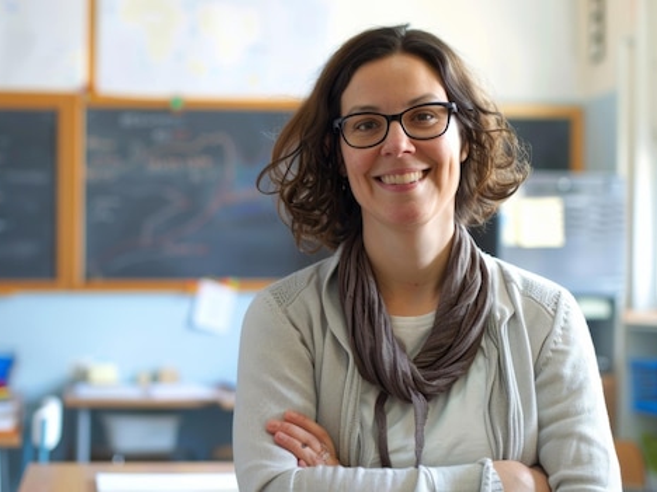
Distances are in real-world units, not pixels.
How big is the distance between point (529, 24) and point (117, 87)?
77.1 inches

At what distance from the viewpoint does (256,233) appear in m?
4.38

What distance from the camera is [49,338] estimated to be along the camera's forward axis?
4.22 m

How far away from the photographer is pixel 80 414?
393cm

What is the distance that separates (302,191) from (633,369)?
2.74 meters

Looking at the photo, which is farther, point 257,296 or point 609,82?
point 609,82

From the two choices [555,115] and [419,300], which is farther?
[555,115]

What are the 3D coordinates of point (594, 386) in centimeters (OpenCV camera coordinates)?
(40, 21, 148)

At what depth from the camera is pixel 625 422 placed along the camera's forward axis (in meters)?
4.02

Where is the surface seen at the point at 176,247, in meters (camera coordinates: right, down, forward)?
(-0.68, 0.01, 4.33)

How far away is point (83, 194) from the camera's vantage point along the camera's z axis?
4281 millimetres

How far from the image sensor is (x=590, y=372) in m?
1.48

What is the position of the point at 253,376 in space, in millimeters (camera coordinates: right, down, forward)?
(-114, 199, 1474)

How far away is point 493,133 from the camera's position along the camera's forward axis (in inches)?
61.7

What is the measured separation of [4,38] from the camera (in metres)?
4.25

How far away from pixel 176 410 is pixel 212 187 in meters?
1.01

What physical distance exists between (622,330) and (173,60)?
2.28m

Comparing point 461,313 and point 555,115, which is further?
point 555,115

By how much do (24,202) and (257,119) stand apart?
1097mm

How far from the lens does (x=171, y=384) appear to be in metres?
4.18

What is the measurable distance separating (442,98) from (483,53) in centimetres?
324
